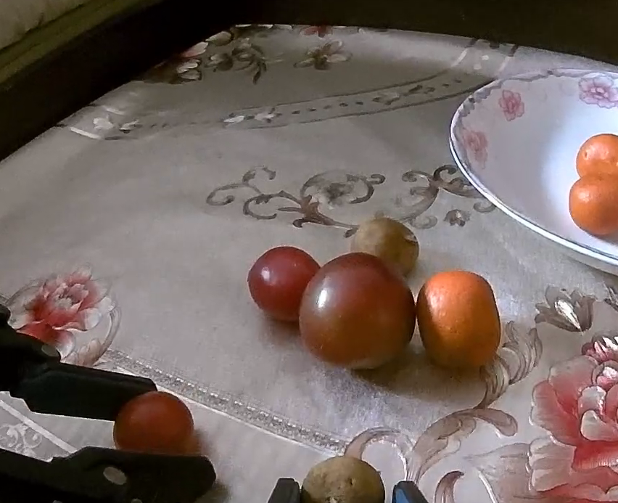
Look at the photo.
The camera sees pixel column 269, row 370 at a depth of 20.7 cm.
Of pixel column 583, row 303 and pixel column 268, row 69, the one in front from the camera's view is pixel column 583, row 303.
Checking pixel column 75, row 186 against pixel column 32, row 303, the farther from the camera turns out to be pixel column 75, row 186.
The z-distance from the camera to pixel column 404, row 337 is 18.2 cm.
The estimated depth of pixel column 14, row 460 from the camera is 10.8 cm.
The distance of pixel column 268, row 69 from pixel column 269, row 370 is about 28.7 cm.
